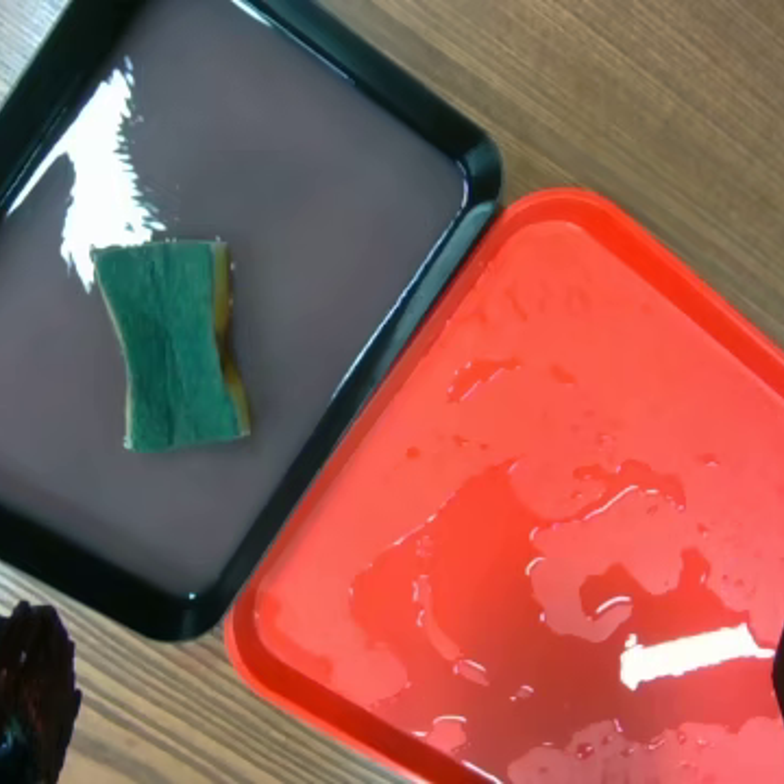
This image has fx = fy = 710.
**Question:** how long the sponge is?
A. 3.5 in
B. 6.8 in
**Answer:** A

**Question:** open gripper how much for the sponge?
A. 6.2 in
B. 1.7 in
C. 3.3 in
D. 0.9 in
**Answer:** B

**Question:** Range to the sponge?
A. 25.3 in
B. 12.0 in
**Answer:** B

